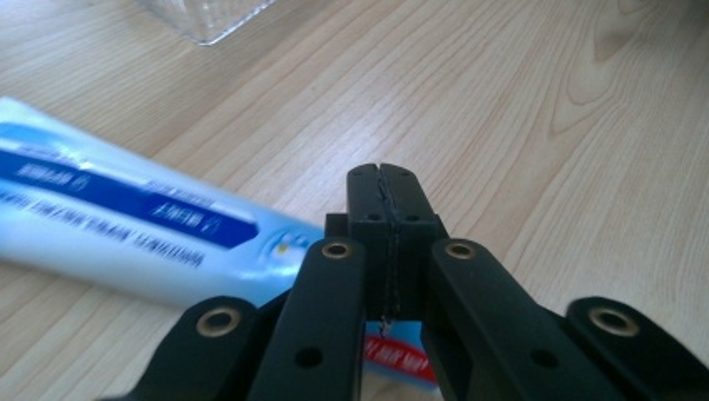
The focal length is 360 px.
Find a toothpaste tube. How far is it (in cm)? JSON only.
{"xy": [111, 221], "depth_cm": 11.0}
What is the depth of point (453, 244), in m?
0.08
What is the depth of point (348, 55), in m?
0.19
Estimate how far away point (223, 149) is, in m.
0.16
